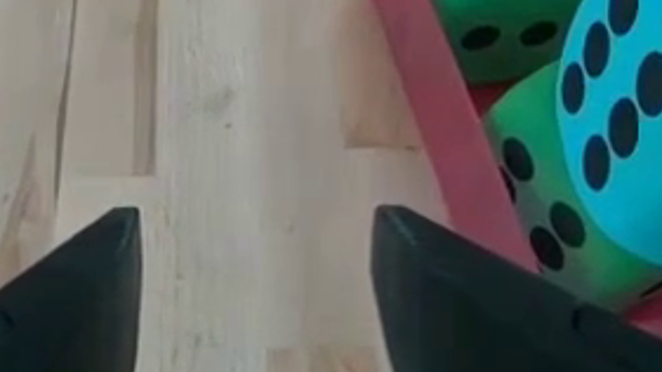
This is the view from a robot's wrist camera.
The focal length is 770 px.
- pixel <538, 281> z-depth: 8.7 cm
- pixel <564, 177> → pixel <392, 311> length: 19.1 cm
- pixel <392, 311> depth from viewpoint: 10.3 cm
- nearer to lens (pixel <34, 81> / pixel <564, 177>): pixel <564, 177>
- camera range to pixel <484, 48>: 36.1 cm
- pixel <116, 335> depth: 8.4 cm
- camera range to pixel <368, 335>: 31.7 cm
